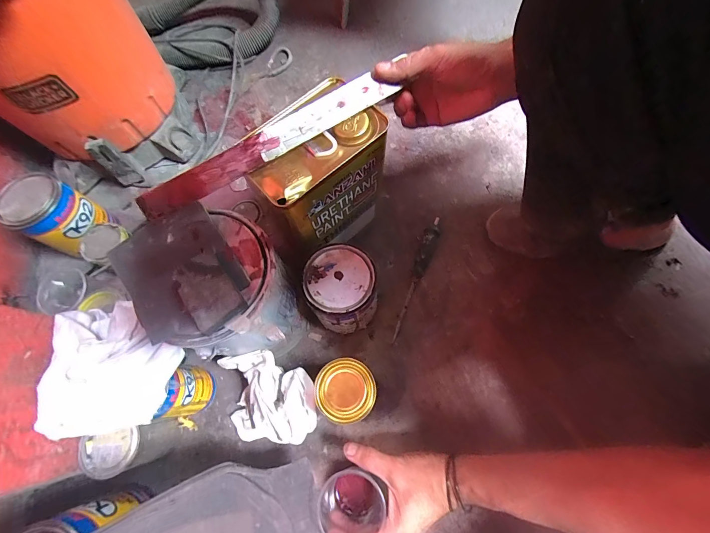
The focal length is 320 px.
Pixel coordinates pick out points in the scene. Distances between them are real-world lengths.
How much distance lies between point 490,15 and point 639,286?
2.052 feet

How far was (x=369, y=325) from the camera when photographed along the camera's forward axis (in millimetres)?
522

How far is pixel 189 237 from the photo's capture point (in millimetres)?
367

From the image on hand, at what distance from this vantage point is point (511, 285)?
0.528 m

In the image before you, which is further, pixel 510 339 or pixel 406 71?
pixel 510 339

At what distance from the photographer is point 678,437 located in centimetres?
42.3

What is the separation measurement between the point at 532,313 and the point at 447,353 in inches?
6.05

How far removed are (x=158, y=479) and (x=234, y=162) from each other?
0.459 m

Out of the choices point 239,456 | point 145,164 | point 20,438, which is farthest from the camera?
point 145,164

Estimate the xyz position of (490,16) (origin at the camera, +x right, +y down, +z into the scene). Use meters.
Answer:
(0.294, -0.541, 0.686)

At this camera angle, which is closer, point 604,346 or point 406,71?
point 406,71

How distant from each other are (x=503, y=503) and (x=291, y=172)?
1.305ft

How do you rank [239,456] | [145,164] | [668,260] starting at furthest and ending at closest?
[145,164]
[668,260]
[239,456]

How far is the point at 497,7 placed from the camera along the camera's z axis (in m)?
0.692

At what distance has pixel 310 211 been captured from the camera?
376mm

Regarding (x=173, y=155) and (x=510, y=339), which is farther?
(x=173, y=155)

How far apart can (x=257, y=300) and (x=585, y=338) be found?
494 millimetres

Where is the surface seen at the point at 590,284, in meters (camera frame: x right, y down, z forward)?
(0.382, 0.029, 0.512)

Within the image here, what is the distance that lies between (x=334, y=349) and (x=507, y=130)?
0.526 metres

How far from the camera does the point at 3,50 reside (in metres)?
0.403

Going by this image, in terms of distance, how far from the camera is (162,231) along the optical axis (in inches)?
14.37

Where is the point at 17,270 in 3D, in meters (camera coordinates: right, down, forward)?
(-0.582, 0.007, 0.546)

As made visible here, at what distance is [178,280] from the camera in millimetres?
336
